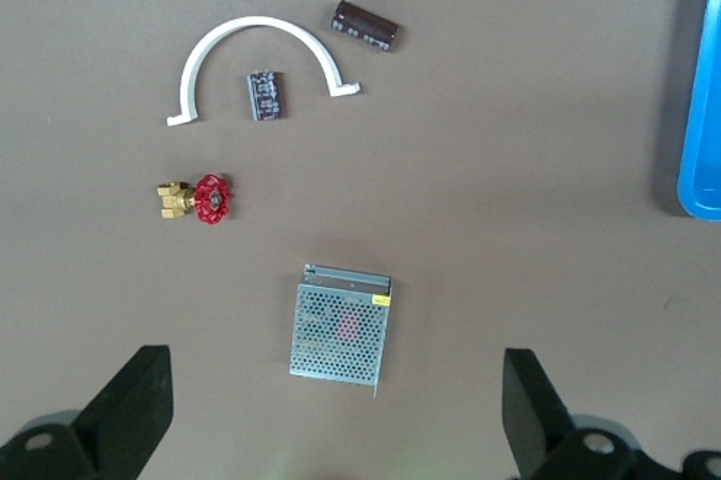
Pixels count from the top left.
The left/right gap between the gripper fingers and the red valve measures 15.7 cm to the left.
In the gripper's forward direction, the gap from the tips to the dark maroon capacitor measures 39.5 cm.
In tool coordinates, the vertical delta from the gripper's pointing axis to the white C-shaped clamp is 10.5 cm up.
The up/down move of the end effector in its own frame that lines it up with the dark maroon capacitor is 16.8 cm up.
Moving straight along its axis, the tool tip reaches the level of the red valve after 42.0 cm.
